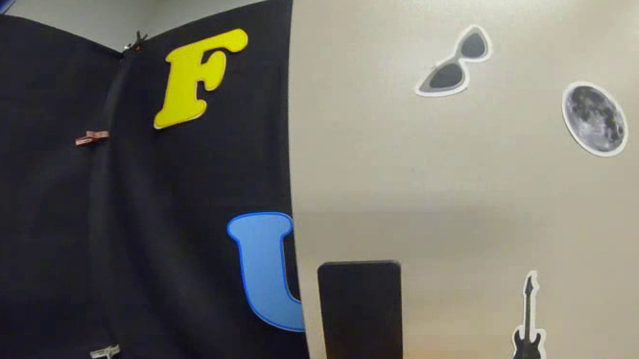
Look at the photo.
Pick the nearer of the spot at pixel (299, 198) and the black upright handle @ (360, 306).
the black upright handle @ (360, 306)

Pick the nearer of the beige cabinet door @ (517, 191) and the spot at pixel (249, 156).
the beige cabinet door @ (517, 191)

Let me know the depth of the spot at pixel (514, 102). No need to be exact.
around 12 cm

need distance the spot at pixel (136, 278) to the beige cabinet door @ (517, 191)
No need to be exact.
around 80 cm

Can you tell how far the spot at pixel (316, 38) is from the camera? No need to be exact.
around 16 cm

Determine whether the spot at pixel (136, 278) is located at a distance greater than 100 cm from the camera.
no

